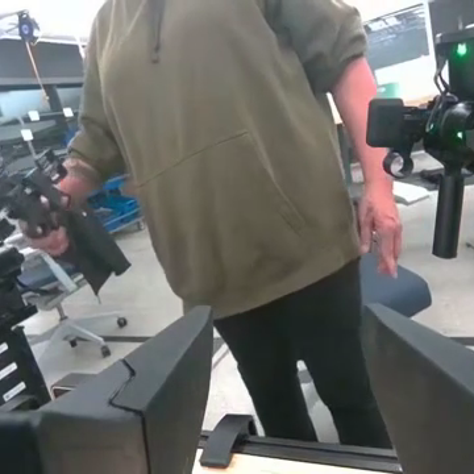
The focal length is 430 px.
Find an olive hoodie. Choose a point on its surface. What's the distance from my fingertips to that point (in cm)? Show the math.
Where the fingertips would meet: pixel (292, 315), depth ≈ 11.0 cm
Olive hoodie: pixel (213, 71), depth ≈ 56.1 cm
Ahead = object depth - fingertip depth = 56.1 - 11.0 = 45.1 cm
Right of the fingertips ≈ -6.2 cm
Down from the fingertips ≈ -24.3 cm
Distance = √(ahead² + right² + down²) = √(45.1² + (-6.2)² + (-24.3)²) = 51.6 cm
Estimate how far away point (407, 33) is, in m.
3.368
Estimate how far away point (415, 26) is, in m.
3.351
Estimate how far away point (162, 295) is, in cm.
288.2
